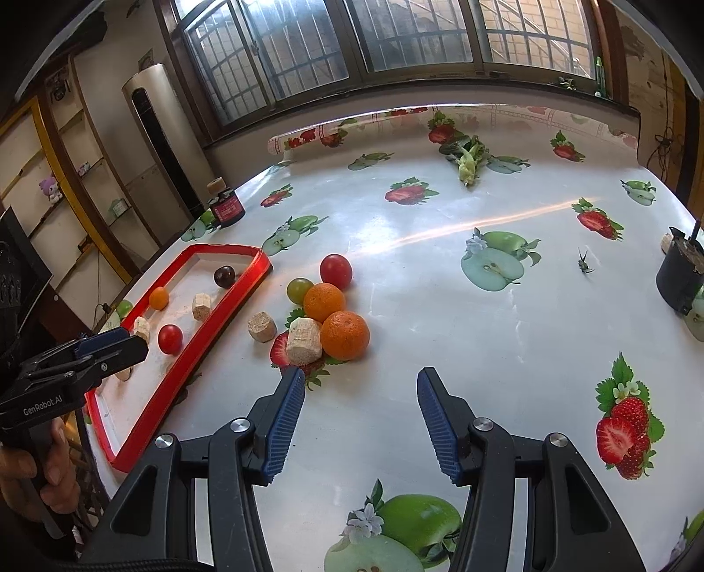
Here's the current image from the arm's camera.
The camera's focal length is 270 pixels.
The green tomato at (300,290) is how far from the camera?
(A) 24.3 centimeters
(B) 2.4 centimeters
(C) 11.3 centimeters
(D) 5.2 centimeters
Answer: (A)
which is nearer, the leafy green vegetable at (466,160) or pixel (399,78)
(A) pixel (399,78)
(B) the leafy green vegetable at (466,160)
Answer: (B)
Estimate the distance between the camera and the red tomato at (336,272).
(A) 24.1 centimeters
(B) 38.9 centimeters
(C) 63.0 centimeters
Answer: (A)
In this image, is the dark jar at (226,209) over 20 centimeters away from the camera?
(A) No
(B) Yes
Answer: (B)
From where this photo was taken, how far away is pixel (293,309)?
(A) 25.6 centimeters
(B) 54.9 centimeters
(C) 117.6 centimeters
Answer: (A)
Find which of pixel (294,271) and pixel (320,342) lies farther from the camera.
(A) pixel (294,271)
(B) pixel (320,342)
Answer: (A)
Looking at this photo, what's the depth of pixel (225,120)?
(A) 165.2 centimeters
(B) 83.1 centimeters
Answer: (A)
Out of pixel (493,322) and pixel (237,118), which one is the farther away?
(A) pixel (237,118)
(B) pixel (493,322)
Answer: (A)
